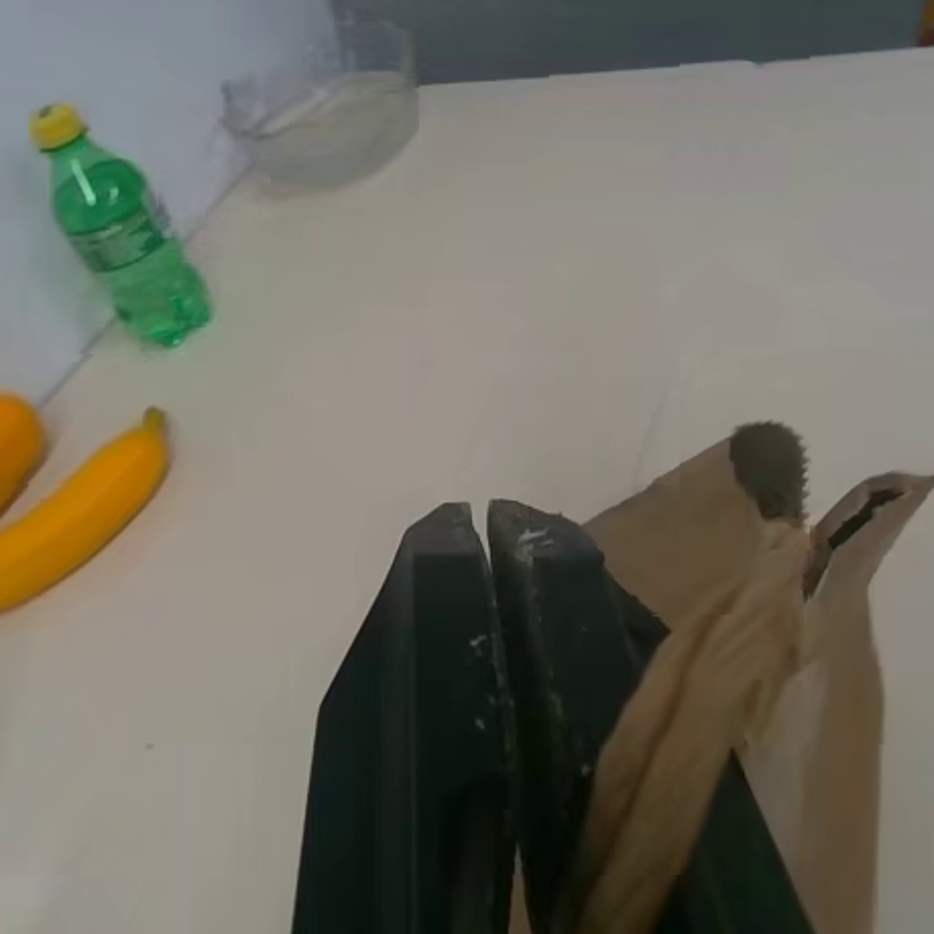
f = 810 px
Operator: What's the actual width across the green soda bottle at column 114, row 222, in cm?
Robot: approximately 5.7 centimeters
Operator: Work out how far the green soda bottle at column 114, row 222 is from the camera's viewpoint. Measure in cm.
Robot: approximately 48.1 centimeters
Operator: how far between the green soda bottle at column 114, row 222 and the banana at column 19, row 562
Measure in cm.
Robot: approximately 20.8 centimeters
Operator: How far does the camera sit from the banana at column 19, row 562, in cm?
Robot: approximately 41.3 centimeters
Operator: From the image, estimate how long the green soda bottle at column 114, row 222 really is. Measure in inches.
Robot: approximately 6.3 inches
